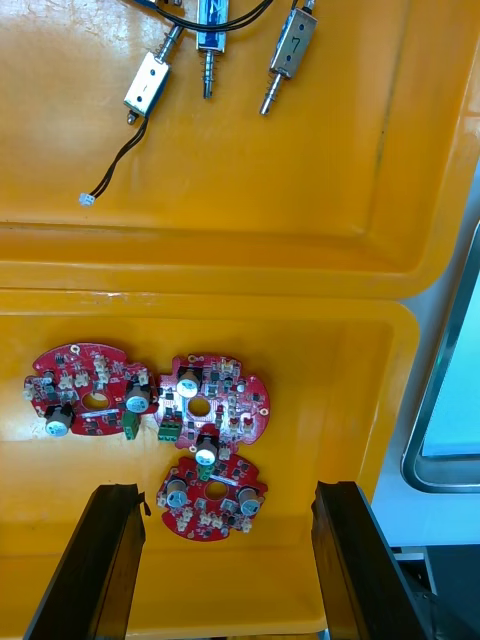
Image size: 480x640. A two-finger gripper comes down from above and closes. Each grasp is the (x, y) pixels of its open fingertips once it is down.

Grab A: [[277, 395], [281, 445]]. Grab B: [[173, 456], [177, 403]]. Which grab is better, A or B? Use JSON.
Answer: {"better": "B", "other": "slips"}

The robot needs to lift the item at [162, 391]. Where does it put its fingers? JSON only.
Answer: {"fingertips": [[156, 438], [184, 342]]}

